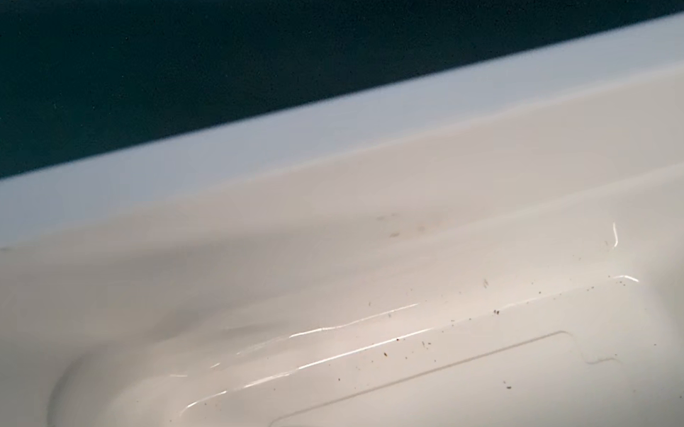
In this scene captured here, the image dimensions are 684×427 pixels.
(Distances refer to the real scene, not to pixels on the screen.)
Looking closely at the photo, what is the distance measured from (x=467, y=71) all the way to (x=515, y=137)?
0.023m

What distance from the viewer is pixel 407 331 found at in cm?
25.2

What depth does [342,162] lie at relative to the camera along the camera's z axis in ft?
0.334

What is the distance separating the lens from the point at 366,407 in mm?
235

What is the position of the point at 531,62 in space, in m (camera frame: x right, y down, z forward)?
(0.038, -0.027, 0.107)

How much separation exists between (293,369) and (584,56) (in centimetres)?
18.2

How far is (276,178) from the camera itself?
0.325ft

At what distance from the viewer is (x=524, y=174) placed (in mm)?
148

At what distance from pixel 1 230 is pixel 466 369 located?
22.3cm

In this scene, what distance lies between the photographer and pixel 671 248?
0.888 feet

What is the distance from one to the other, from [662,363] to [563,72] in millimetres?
226

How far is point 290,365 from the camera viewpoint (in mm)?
237

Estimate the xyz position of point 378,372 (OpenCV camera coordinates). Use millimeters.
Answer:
(19, 79, 243)

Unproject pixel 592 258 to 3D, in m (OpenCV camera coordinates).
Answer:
(0.136, 0.026, 0.274)

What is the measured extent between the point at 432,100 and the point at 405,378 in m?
0.174

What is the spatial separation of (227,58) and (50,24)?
0.111 metres

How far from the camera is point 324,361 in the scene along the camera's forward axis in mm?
241

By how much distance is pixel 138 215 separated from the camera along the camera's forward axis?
0.094 metres
